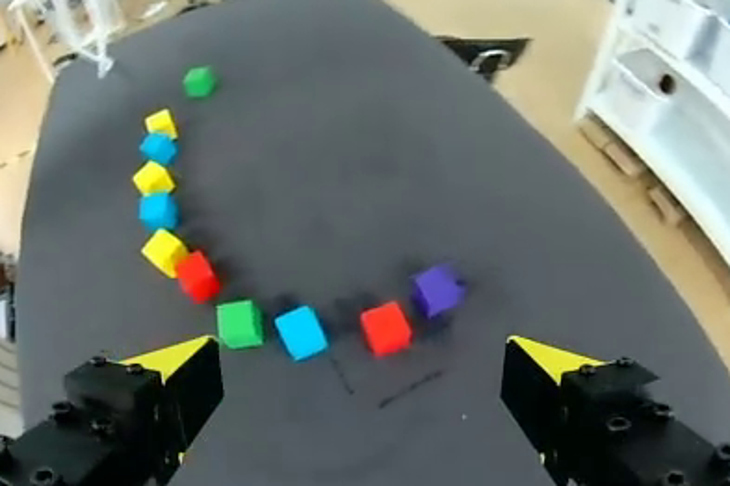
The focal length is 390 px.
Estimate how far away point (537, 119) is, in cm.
162.2
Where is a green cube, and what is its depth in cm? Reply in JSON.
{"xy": [238, 319], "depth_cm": 28.8}
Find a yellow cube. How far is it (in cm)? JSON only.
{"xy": [164, 247], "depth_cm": 32.6}
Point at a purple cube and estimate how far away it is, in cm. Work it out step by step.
Position in the image: (435, 288)
Opposite edges: (416, 301), (457, 280)
Apparent span = sqrt((457 - 416)^2 + (301 - 280)^2) = 46 px
Actual span: about 3.7 cm
Depth = focal length * actual span / apparent span = 390 * 3.7 / 46 = 31.4 cm
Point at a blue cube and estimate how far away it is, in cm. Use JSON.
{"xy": [299, 329], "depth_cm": 28.5}
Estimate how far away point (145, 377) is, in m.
0.070
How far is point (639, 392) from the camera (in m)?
0.063
